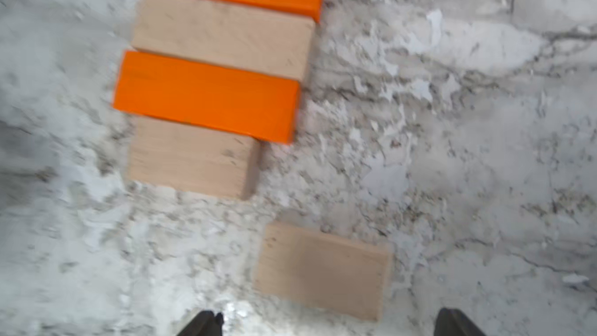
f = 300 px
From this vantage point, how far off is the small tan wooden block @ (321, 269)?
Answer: I'd estimate 0.134 metres.
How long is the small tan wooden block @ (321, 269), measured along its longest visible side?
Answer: About 0.059 metres, I think.
